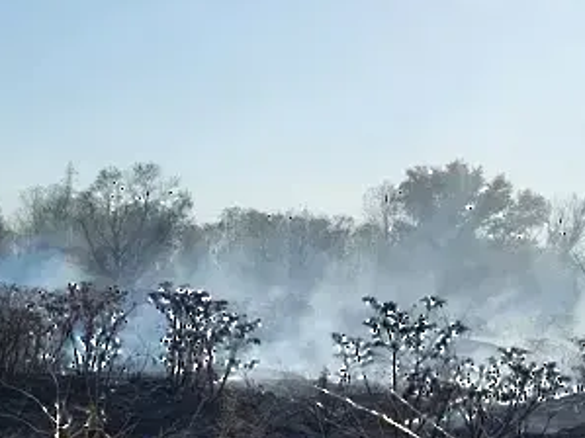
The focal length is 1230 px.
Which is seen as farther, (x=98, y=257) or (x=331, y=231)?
(x=331, y=231)

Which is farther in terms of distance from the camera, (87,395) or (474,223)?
(474,223)

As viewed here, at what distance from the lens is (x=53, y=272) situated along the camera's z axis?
30.4 m

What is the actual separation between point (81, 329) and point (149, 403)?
1695 mm

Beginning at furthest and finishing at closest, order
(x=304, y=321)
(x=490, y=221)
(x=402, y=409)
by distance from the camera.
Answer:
(x=490, y=221) > (x=304, y=321) > (x=402, y=409)

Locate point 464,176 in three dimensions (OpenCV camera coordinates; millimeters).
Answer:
(5786, -1427, 41173)

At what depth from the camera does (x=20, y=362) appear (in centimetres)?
1072

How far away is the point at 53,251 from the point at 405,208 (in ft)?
40.2

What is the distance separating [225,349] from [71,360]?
1.46 m

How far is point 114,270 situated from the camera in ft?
109

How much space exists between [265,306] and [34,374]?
22.6 meters

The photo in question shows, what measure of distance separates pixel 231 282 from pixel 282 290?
7.89ft

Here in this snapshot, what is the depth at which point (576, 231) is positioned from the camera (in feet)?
83.1

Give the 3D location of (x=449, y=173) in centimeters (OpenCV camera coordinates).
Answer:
(530, -157, 4154)

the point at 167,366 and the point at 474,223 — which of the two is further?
the point at 474,223

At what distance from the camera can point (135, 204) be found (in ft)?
115

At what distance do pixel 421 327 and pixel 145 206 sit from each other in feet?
85.3

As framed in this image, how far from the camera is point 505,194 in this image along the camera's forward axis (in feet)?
133

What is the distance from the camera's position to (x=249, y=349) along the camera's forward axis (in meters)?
11.0

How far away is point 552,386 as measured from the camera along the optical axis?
9453 millimetres

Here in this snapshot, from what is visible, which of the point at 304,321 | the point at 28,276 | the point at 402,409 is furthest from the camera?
the point at 304,321

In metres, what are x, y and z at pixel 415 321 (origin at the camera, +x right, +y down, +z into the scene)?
(1.01, 0.84, 10.03)

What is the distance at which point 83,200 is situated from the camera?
3655cm
